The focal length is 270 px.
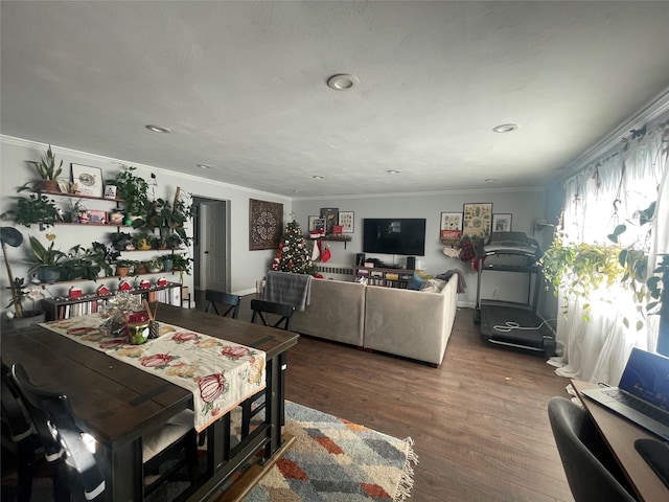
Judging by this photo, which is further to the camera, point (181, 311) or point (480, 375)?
point (480, 375)

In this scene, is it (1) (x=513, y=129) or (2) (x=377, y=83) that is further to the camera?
(1) (x=513, y=129)

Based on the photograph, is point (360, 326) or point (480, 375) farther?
point (360, 326)

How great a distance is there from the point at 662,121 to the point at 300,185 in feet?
15.0

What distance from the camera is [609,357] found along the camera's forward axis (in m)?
2.31

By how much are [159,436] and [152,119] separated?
2.35m

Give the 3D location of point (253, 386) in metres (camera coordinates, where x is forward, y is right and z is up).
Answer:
(1.44, -0.43, -0.72)

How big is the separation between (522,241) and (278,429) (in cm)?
461

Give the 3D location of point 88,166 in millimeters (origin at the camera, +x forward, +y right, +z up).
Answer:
(3473, -3163, 1081)

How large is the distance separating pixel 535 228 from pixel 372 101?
4646 millimetres

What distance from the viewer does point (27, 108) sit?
6.98 ft

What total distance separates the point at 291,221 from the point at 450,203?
3.96m

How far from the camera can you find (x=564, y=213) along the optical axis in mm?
3562

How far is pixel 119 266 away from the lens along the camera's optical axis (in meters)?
3.76

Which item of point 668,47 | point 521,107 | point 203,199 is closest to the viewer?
point 668,47

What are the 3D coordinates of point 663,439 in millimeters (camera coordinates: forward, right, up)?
(991, 1205, -692)

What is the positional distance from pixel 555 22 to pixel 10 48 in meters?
2.65

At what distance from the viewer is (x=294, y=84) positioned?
1706 mm

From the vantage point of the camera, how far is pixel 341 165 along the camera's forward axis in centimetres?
375

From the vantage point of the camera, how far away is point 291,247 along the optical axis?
6.35 m

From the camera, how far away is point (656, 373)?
1149 millimetres

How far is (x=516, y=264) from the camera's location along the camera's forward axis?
5.19m

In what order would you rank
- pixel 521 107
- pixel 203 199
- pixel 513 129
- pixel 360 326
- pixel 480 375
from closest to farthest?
pixel 521 107 → pixel 513 129 → pixel 480 375 → pixel 360 326 → pixel 203 199
